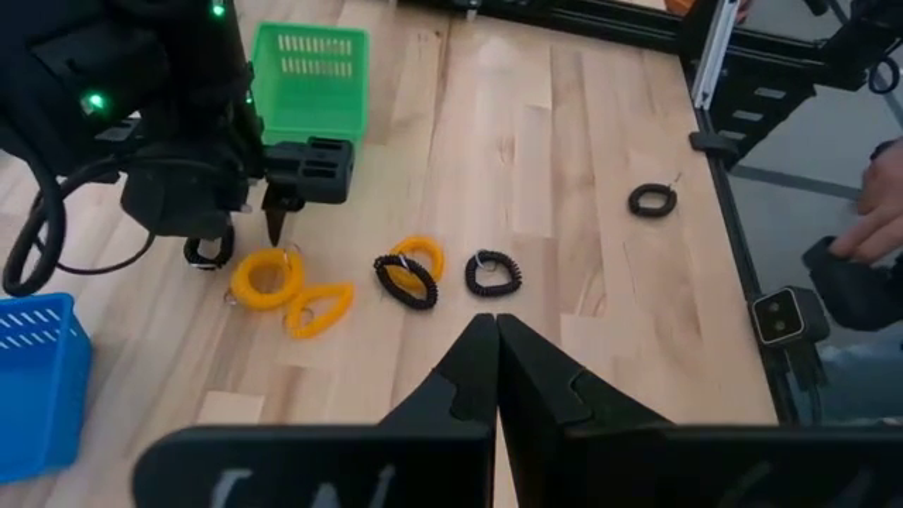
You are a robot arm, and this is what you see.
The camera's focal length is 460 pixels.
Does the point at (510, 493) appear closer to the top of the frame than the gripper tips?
No.
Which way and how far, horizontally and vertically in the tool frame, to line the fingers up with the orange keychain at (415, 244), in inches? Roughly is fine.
Left: 2 in; down: 3 in.
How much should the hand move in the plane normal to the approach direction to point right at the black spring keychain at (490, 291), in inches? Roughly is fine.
Right: 1 in; down: 4 in.
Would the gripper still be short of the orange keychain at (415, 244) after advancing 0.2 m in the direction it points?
Yes.
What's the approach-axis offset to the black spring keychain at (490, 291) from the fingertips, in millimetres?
278 mm.
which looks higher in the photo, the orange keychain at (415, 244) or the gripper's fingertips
The orange keychain at (415, 244).
